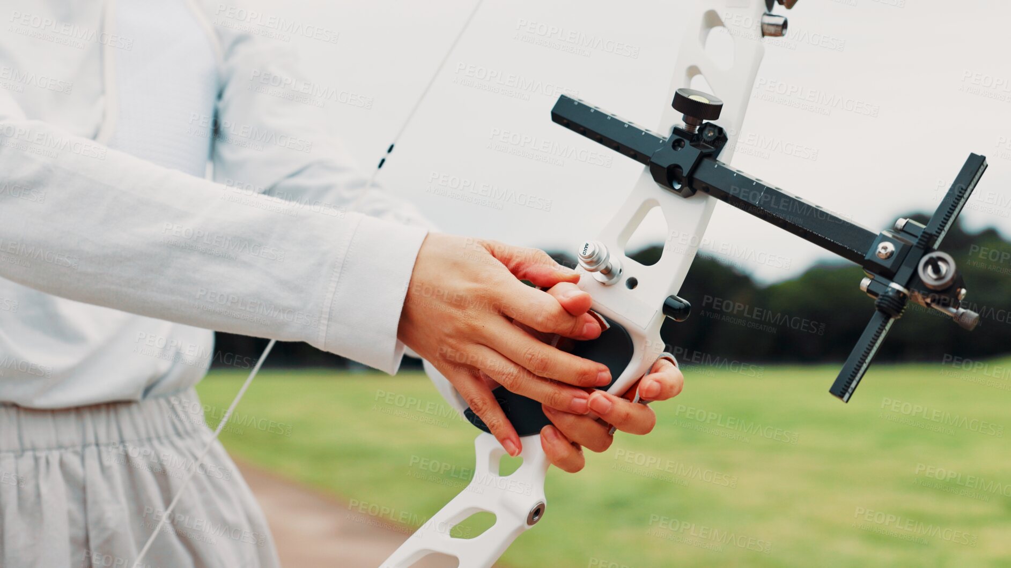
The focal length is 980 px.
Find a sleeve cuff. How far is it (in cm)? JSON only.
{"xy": [372, 293], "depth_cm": 59.5}
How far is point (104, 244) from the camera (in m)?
0.57
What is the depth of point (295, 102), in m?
0.85
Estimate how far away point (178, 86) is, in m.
0.77
